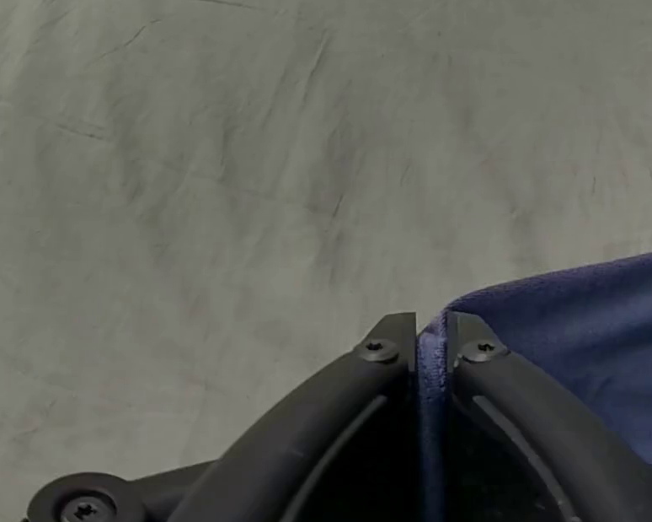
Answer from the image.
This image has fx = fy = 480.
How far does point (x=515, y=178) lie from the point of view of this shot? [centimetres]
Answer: 19.4cm.
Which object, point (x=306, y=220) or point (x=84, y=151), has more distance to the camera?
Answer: Point (x=84, y=151).
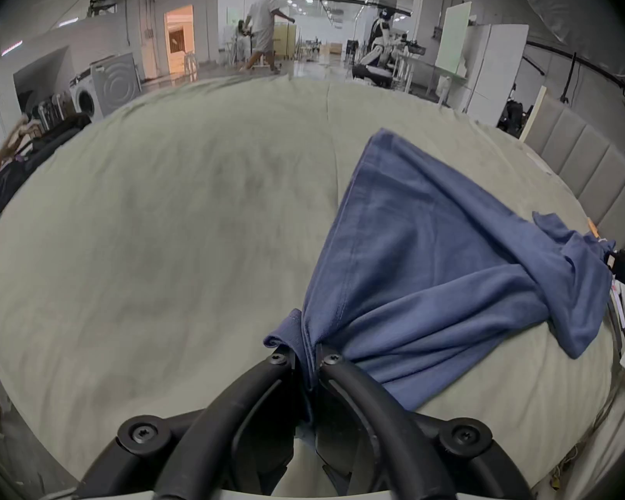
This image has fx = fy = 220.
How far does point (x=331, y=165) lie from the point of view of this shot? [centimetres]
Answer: 25.9cm.
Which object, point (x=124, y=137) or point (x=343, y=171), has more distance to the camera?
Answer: Point (x=124, y=137).
